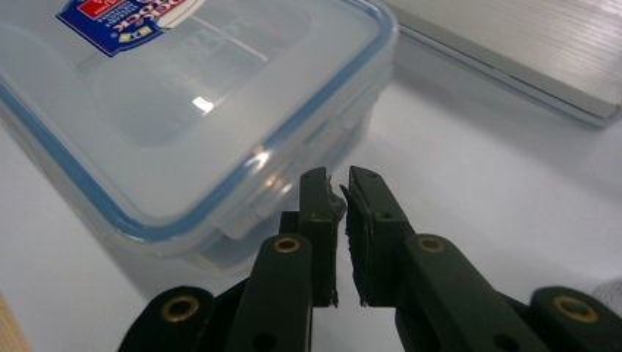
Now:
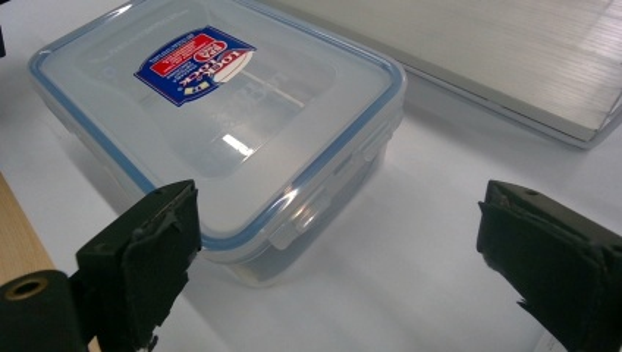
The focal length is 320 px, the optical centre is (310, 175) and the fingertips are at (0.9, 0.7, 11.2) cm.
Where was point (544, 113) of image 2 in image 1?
[559, 84]
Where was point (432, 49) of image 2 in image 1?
[428, 2]
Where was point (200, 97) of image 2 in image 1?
[138, 46]
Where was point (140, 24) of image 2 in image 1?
out of view
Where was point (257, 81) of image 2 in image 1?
[211, 28]
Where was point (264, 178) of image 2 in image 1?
[217, 148]
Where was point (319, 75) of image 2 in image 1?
[288, 22]
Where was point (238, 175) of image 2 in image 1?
[184, 145]
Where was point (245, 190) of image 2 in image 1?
[192, 164]
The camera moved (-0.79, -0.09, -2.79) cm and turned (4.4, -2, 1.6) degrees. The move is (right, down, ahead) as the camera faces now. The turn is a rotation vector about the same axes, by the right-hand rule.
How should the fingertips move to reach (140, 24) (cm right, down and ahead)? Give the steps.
In image 1: out of view, so can't triangulate
Estimated depth ≈ 19.8 cm
Right of the camera ≈ -10.7 cm
Down from the camera ≈ -9.5 cm
Offset = (right, down, depth) − fingertips = (-10.7, -9.5, 19.8) − (0.9, 0.7, 11.2) = (-11.6, -10.2, 8.6) cm
Between the fingers? no
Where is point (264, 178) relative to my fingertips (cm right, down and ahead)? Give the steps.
In image 1: (217, 148)
Lens distortion: small
Without the rotation = (217, 148) rotated by (-4.4, 2, -1.6) degrees = (229, 175)
Shift in x = 229 − 264 = -35 px
Pixels from centre = 229 − 310 = -81 px
Depth = (focal length × move right − pixels from centre × move ahead) ÷ shift = (320 × (-0.79) − (-81) × (-2.79)) ÷ (-35) = (-252.8 − 225.99) ÷ (-35) = -478.79 ÷ (-35) = 13.7 cm
Right of the camera = (x − centre x) × depth ÷ focal length = (264 − 310) × 13.7 ÷ 320 = -2.0 cm
Down from the camera = (y − centre y) × depth ÷ focal length = (178 − 175) × 13.7 ÷ 320 = 0.1 cm
Offset = (right, down, depth) − fingertips = (-2.0, 0.1, 13.7) − (0.9, 0.7, 11.2) = (-2.9, -0.6, 2.5) cm
Between the fingers? no
